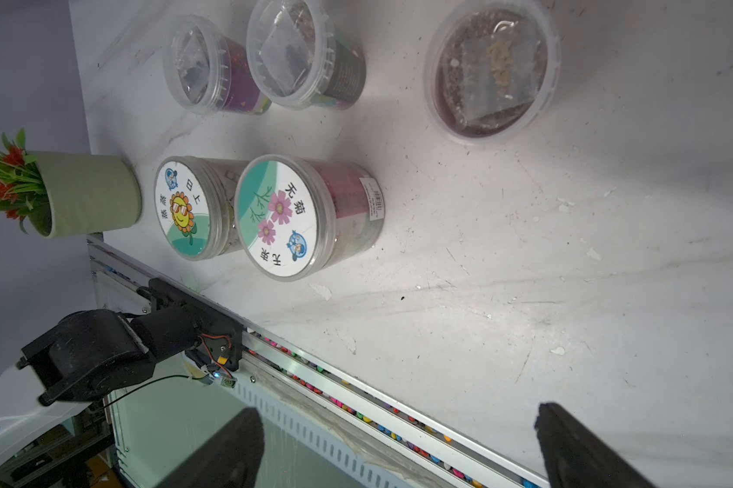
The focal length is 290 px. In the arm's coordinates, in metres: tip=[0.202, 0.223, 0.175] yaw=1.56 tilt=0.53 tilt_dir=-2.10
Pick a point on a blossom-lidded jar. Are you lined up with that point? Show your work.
Blossom-lidded jar: at (279, 216)
Spot straight below the gripper: (490, 282)
Error right in the image ≈ -0.129 m
Error up in the image ≈ 0.051 m
Image right, in the arm's axes = (cos(yaw), sin(yaw)) = (cos(1.56), sin(1.56)) = (0.011, 1.000)
Image up, in the arm's axes = (-sin(yaw), cos(yaw)) = (-1.000, 0.011)
Move = error right × image right + error up × image up = -0.129 × (0.011, 1.000) + 0.051 × (-1.000, 0.011) = (-0.052, -0.128) m
Target = tip + move = (0.202, 0.223) + (-0.052, -0.128) = (0.150, 0.095) m
Distance to move = √((-0.052)² + (-0.128)²) = 0.138 m
Lined up (within 0.02 m)? 0.138 ≥ 0.02, so no
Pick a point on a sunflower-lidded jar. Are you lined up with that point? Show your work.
Sunflower-lidded jar: at (184, 207)
Spot straight below the gripper: (490, 282)
Error right in the image ≈ -0.240 m
Error up in the image ≈ 0.052 m
Image right, in the arm's axes = (cos(yaw), sin(yaw)) = (cos(1.56), sin(1.56)) = (0.011, 1.000)
Image up, in the arm's axes = (-sin(yaw), cos(yaw)) = (-1.000, 0.011)
Move = error right × image right + error up × image up = -0.240 × (0.011, 1.000) + 0.052 × (-1.000, 0.011) = (-0.055, -0.239) m
Target = tip + move = (0.202, 0.223) + (-0.055, -0.239) = (0.147, -0.016) m
Distance to move = √((-0.055)² + (-0.239)²) = 0.245 m
Lined up (within 0.02 m)? 0.245 ≥ 0.02, so no
